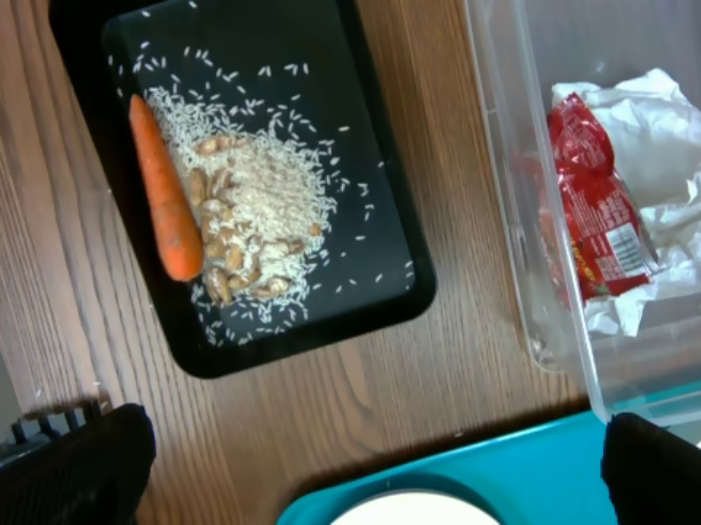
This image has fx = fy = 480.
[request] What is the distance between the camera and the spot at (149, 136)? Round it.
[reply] 34cm
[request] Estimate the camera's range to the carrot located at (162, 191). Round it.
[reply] 33cm
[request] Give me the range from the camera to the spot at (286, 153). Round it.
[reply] 34cm
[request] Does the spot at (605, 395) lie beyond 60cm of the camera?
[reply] no
